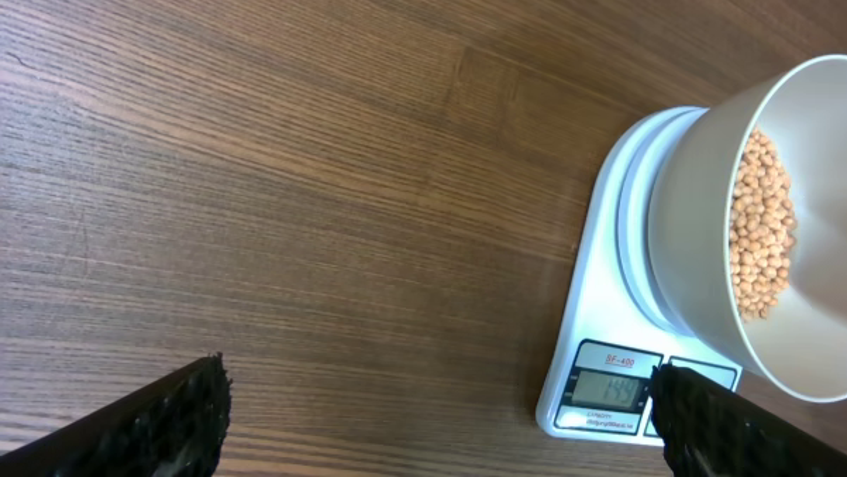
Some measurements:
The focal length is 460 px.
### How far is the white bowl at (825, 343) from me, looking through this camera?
Around 253 mm

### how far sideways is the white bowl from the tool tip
Right by 209 mm

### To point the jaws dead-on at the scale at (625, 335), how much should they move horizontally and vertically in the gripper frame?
Right by 103 mm; down by 106 mm

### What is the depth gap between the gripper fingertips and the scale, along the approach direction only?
Around 144 mm

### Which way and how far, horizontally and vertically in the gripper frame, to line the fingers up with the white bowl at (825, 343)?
Right by 209 mm; down by 99 mm

